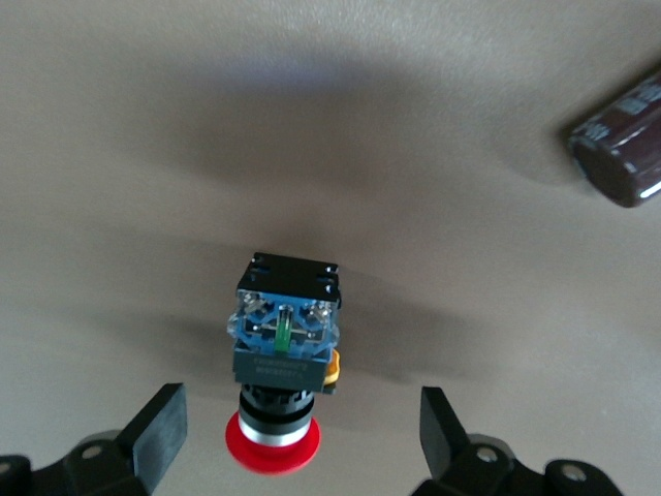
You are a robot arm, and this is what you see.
* **distance from camera to the spot at (x=435, y=156):** 134 mm
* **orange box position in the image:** not found
* **red button (x, y):** (x=279, y=341)
* **the spot at (x=382, y=375) distance to camera:** 173 mm
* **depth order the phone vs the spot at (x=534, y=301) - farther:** no phone in this image
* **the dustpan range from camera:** can't see any dustpan
